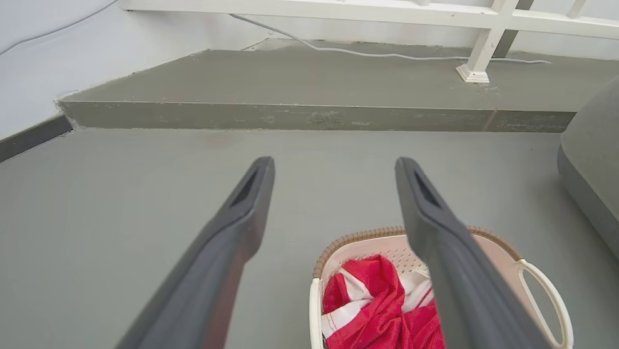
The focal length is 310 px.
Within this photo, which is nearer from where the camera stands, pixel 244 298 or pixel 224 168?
pixel 244 298

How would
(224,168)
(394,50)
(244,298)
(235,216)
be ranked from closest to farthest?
(235,216), (244,298), (224,168), (394,50)

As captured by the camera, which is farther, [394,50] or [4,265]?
[394,50]

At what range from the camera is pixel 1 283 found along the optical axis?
47.1cm

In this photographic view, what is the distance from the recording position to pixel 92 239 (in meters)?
0.527

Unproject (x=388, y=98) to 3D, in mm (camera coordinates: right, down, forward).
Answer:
(186, -179, 705)

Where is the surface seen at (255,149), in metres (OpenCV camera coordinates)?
(-0.119, -0.055, 0.671)

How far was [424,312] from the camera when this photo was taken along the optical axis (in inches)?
16.78

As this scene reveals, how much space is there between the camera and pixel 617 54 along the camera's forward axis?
0.938 meters

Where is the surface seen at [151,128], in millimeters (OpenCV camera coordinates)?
(-359, -104, 698)

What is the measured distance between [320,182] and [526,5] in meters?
0.803

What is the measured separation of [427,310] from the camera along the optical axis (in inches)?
16.83

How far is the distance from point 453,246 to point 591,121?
65.0cm

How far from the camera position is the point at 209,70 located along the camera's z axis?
0.743 meters

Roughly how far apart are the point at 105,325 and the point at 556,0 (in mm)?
1289

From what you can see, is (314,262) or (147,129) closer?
(314,262)

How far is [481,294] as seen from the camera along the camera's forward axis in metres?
0.062

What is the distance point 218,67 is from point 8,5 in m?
0.387

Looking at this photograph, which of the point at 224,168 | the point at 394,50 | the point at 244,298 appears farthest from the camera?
the point at 394,50

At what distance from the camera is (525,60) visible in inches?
34.82

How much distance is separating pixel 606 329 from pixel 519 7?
32.30 inches

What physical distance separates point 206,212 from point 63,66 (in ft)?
1.365

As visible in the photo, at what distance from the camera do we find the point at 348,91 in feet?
2.351
